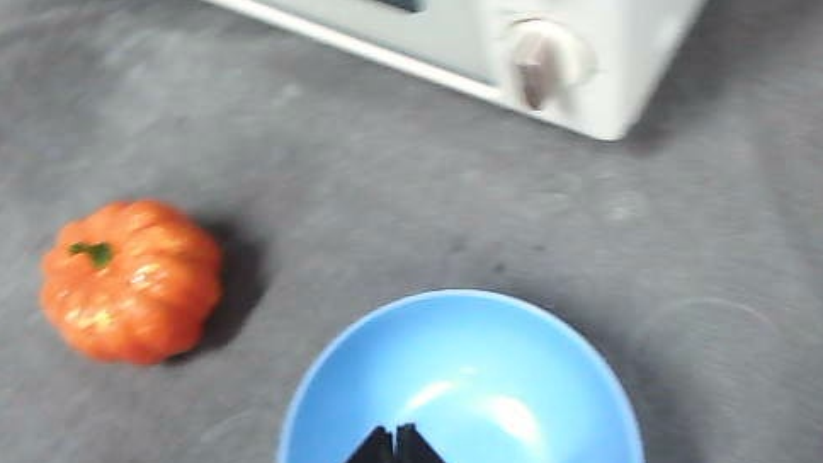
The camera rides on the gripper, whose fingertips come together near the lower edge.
the blue bowl near 459,450 left-right relation to gripper: Right
the blue bowl near 459,450 range from camera: 337 mm
